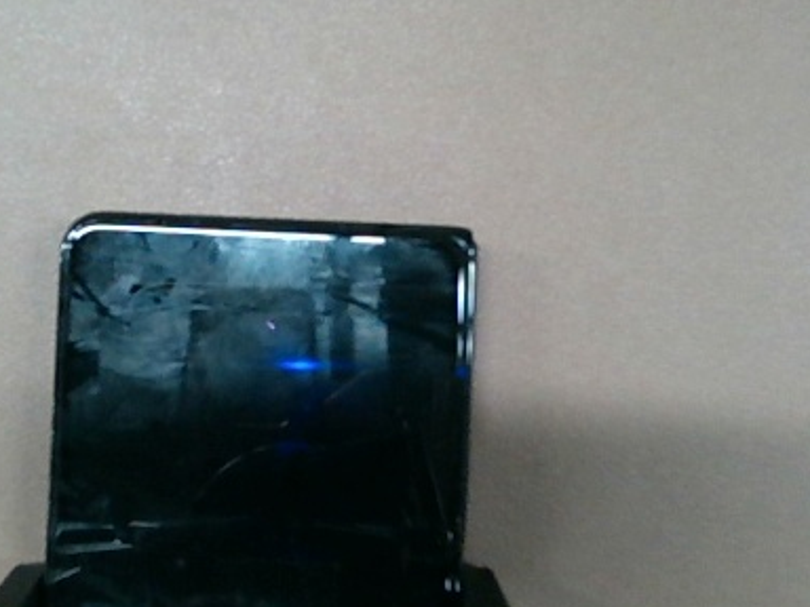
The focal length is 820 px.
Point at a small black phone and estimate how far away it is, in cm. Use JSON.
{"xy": [258, 458], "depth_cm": 13.9}
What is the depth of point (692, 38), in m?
0.148
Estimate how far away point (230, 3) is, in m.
0.151
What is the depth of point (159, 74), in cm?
15.1
